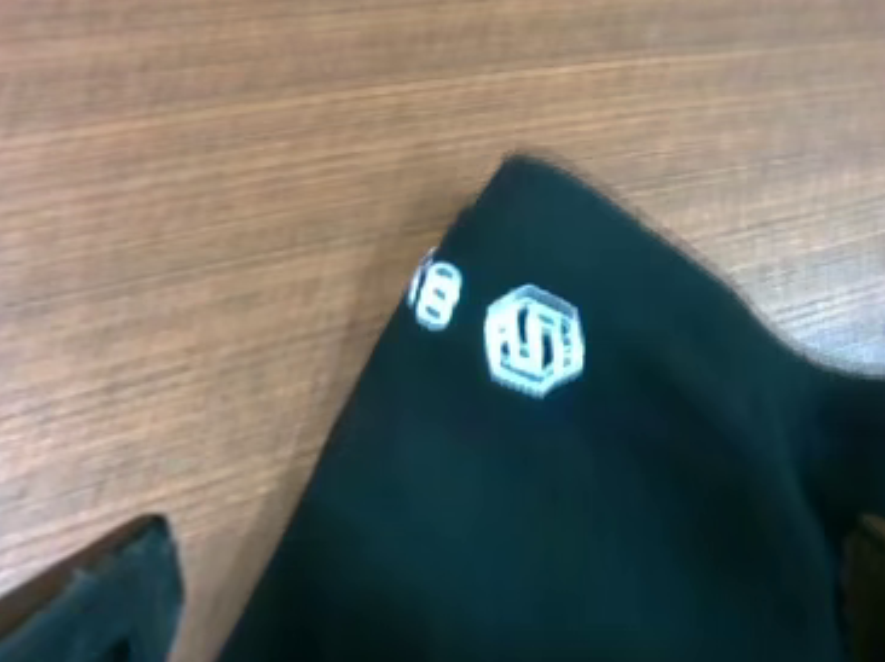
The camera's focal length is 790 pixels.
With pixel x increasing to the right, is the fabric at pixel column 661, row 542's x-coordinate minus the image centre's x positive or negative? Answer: positive
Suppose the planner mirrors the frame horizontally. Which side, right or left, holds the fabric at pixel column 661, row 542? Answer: left
